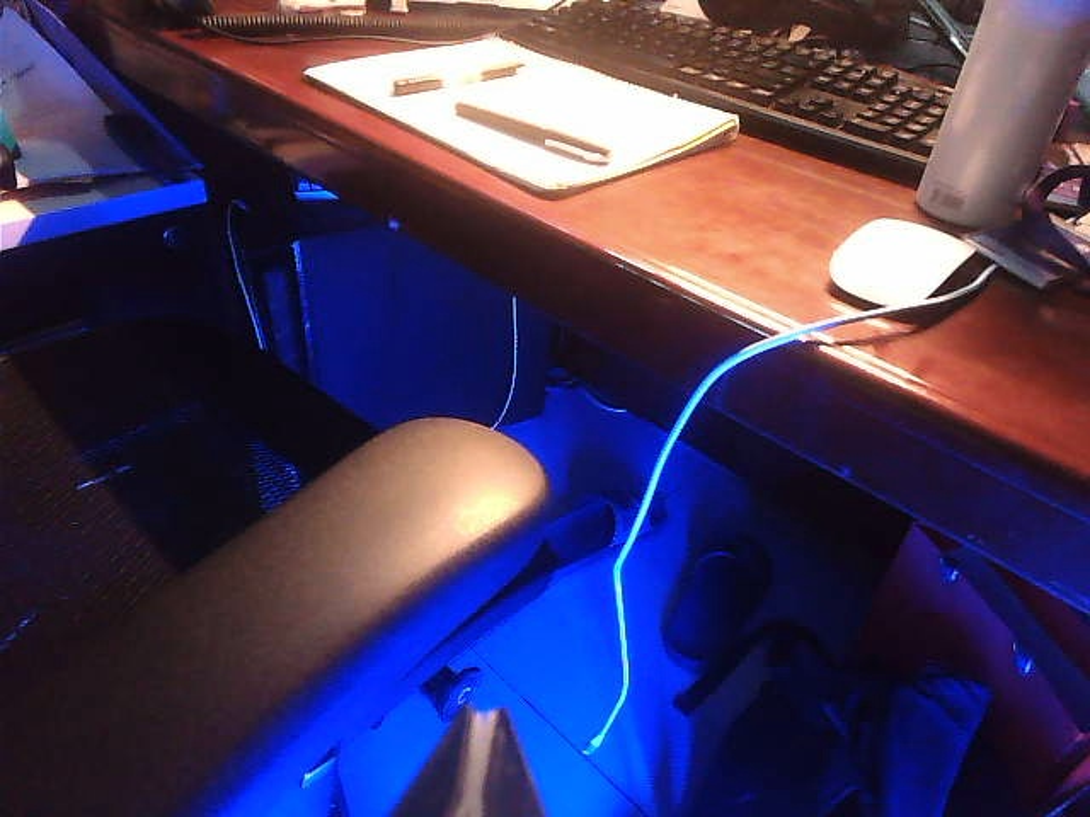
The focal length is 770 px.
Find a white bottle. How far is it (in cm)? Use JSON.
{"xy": [1027, 58], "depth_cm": 45.0}
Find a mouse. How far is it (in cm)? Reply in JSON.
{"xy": [894, 262], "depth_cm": 44.2}
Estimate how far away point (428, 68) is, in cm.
66.9
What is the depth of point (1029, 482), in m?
0.330
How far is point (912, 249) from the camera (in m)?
0.456
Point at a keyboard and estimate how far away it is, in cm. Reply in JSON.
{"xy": [823, 101], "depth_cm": 63.4}
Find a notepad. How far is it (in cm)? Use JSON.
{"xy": [641, 126], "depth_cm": 59.3}
